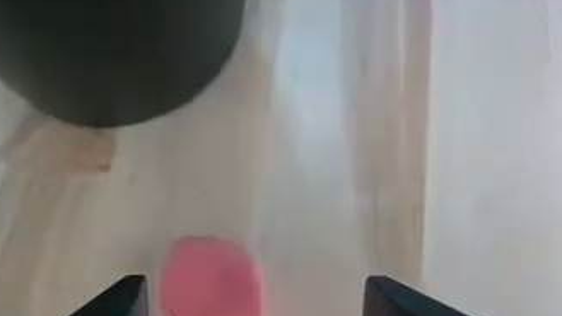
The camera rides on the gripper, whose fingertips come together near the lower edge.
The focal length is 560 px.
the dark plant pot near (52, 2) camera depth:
11.7cm
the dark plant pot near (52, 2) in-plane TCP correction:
Left 4.6cm and up 5.5cm
